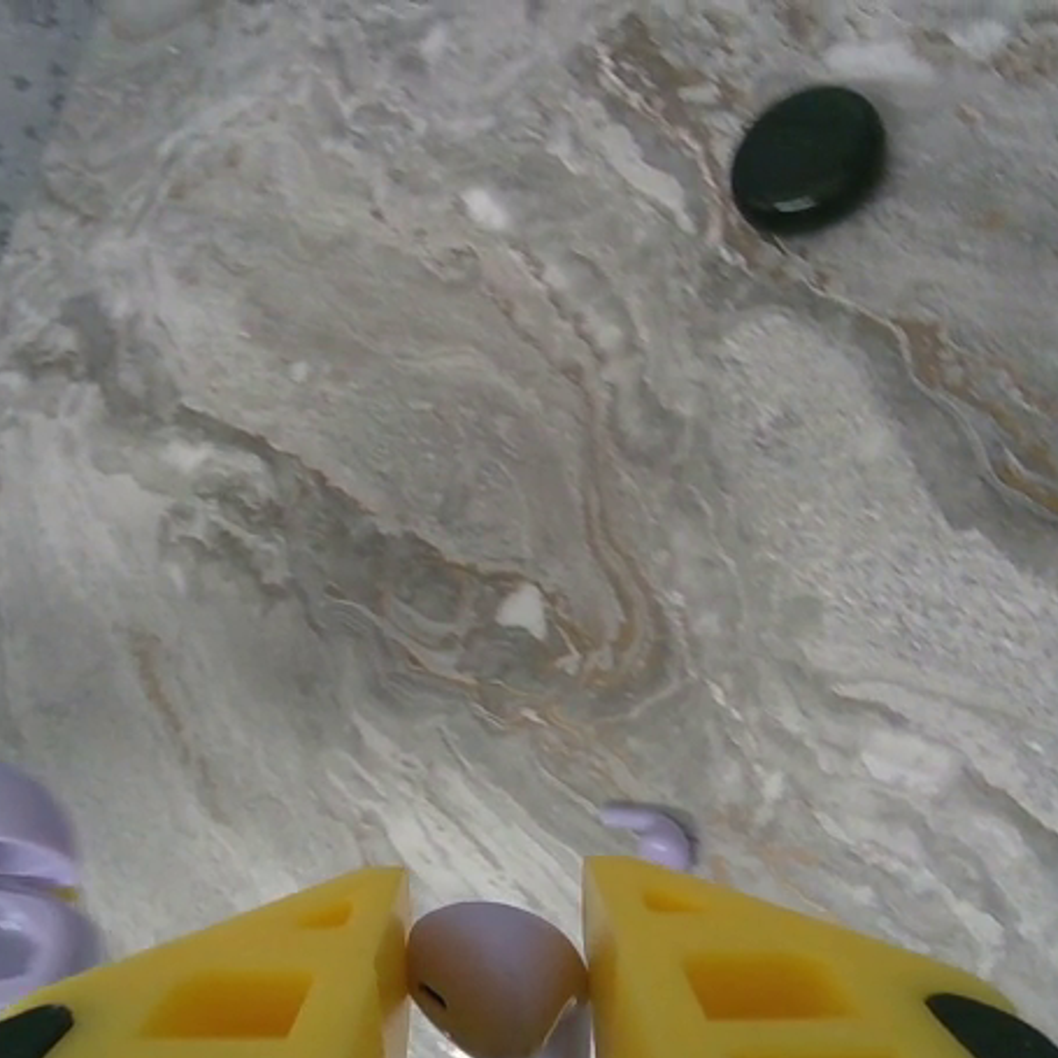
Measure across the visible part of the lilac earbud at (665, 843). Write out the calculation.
Physical size ≈ 2.9 cm
Edge pixels: (619, 803), (691, 866)
Size in the image = √((691 − 619)² + (866 − 803)²) = 96 px
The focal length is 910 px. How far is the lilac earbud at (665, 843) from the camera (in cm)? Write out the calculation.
Depth = focal length × physical size ÷ size in the image = 910 × 2.9 ÷ 96 = 27.5 cm
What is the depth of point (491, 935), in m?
0.087
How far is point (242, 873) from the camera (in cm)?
36.9
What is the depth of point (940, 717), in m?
0.243
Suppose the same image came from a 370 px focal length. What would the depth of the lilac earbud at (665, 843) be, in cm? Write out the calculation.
Depth = focal length × physical size ÷ size in the image = 370 × 2.9 ÷ 96 = 11.2 cm
